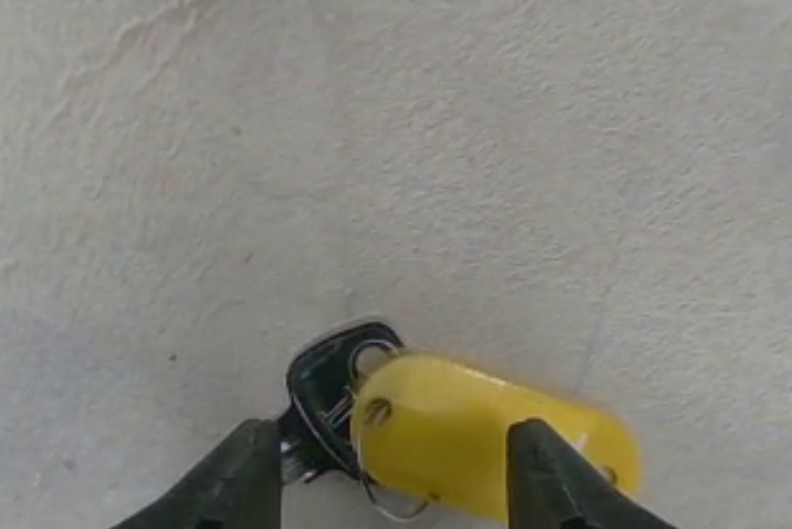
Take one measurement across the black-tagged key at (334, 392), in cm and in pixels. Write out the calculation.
Real size ≈ 2.7 cm
Edges: (305, 481), (357, 323)
Apparent size = √((357 - 305)² + (481 - 323)²) = 166 px
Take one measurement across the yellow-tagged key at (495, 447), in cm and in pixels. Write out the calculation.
Real size ≈ 2.0 cm
Edges: (478, 511), (512, 385)
Apparent size = √((512 - 478)² + (511 - 385)²) = 131 px
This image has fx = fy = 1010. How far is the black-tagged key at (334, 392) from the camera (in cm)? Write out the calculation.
Distance = focal length × real size / apparent size = 1010 × 2.7 / 166 = 16.4 cm
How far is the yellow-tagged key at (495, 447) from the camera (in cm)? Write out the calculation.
Distance = focal length × real size / apparent size = 1010 × 2.0 / 131 = 15.4 cm
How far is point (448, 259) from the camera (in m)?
0.156
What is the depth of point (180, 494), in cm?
11.1
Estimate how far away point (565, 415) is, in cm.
15.5
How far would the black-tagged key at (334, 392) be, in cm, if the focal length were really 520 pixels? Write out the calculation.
Distance = focal length × real size / apparent size = 520 × 2.7 / 166 = 8.5 cm
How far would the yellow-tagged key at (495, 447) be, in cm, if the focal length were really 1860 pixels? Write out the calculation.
Distance = focal length × real size / apparent size = 1860 × 2.0 / 131 = 28.4 cm
